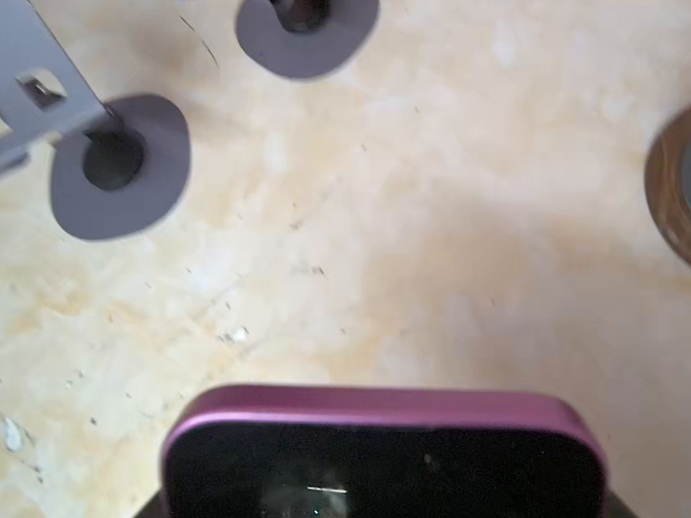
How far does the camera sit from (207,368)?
217mm

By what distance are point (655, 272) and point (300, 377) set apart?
0.562 ft

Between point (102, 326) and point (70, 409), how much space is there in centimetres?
3.9

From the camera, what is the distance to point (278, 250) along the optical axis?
22.5 centimetres

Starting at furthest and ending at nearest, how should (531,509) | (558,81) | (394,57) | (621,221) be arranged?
(394,57) → (558,81) → (621,221) → (531,509)

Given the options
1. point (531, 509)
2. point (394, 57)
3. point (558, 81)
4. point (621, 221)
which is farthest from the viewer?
point (394, 57)

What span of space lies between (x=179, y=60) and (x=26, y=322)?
0.159 m

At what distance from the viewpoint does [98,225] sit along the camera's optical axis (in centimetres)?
24.5

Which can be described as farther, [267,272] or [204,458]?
[267,272]

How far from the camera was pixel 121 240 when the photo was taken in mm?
241

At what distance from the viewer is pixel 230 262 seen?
0.228 meters

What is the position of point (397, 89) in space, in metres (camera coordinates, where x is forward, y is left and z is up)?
(0.234, -0.030, 0.089)

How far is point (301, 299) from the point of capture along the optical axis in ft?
0.710

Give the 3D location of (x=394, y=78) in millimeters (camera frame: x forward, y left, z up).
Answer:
(236, -29, 95)

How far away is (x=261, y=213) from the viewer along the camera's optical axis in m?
0.231

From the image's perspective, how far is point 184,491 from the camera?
71 millimetres

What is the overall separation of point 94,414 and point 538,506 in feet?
0.719

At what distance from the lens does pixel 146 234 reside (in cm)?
24.0

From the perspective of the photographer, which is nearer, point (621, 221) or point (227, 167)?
point (621, 221)

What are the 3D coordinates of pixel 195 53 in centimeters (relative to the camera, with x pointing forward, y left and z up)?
(26.3, 9.0, 11.7)

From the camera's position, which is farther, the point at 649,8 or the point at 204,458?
the point at 649,8

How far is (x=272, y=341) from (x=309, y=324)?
0.064ft

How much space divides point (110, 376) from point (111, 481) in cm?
4.5
